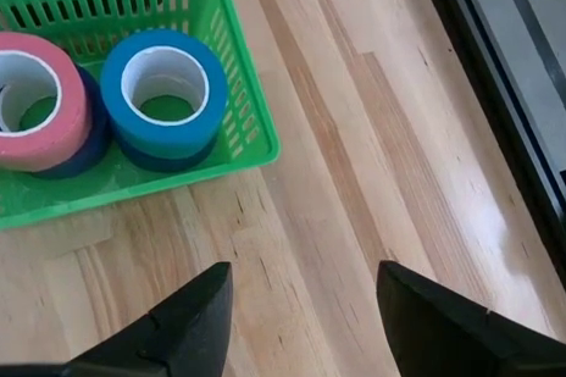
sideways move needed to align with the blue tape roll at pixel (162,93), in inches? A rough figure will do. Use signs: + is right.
-3
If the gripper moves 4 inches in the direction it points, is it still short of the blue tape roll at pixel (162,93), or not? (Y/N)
Y
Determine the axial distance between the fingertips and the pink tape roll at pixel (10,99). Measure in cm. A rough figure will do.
11
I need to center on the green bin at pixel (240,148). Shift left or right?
left
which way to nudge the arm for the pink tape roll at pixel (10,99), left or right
left
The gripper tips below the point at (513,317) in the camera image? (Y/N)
N
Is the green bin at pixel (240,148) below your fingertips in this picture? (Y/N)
N
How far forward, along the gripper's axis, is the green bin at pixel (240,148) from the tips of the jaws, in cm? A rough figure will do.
13
